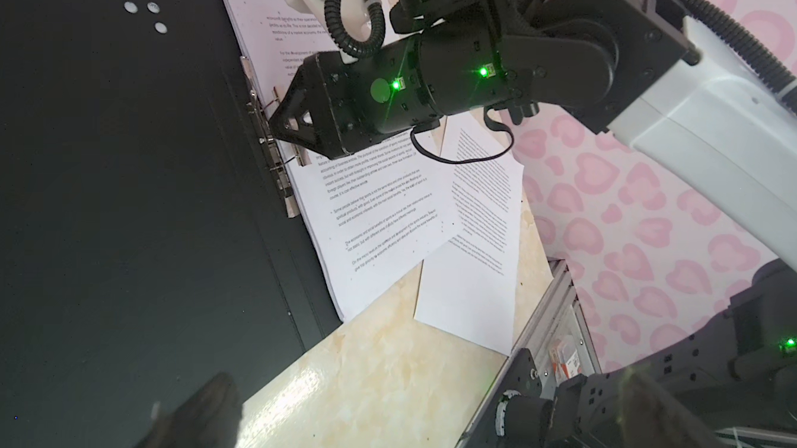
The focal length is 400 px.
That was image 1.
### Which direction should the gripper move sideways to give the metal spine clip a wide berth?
right

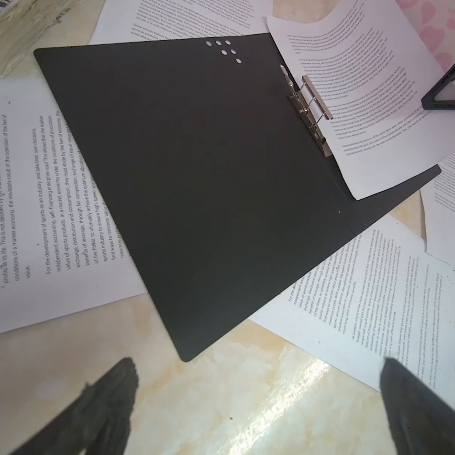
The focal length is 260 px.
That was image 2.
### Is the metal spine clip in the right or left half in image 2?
right

